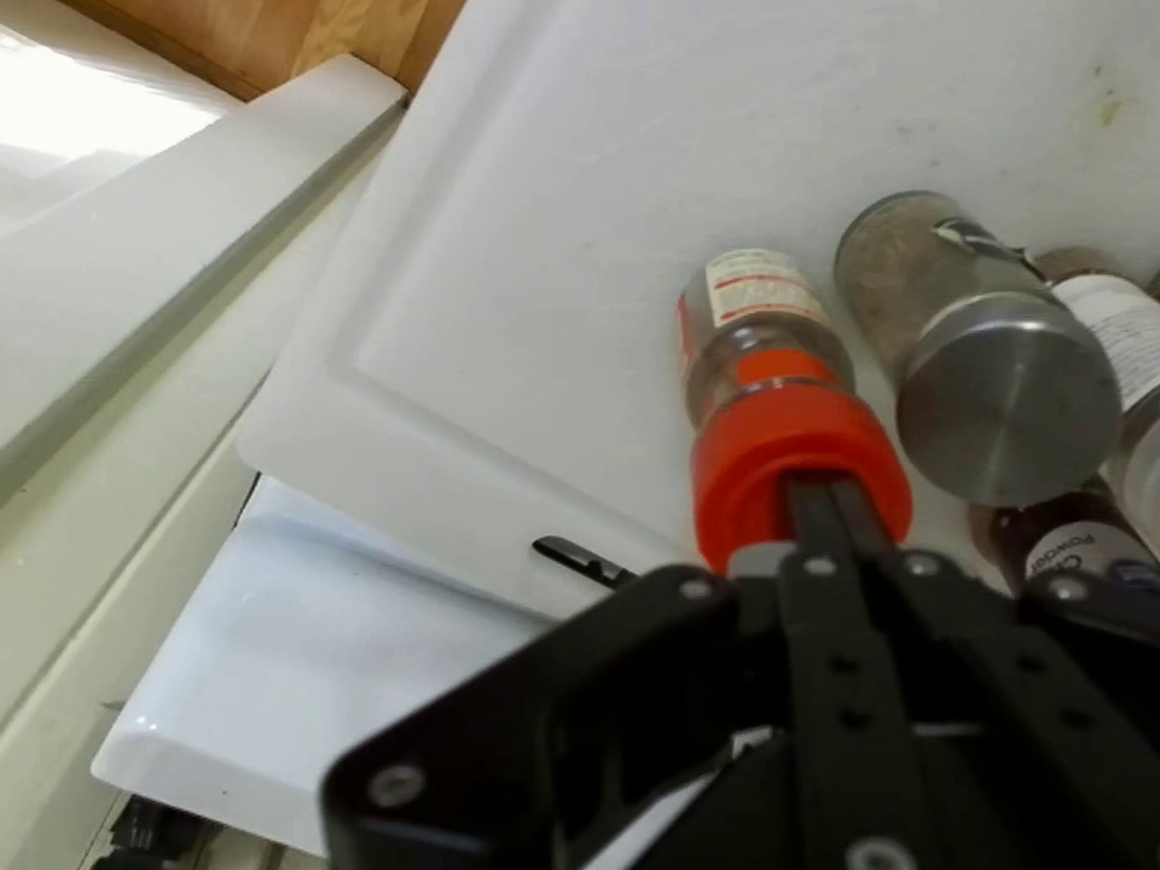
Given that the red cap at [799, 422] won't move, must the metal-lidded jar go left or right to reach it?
left

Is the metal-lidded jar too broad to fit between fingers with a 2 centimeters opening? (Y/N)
Y

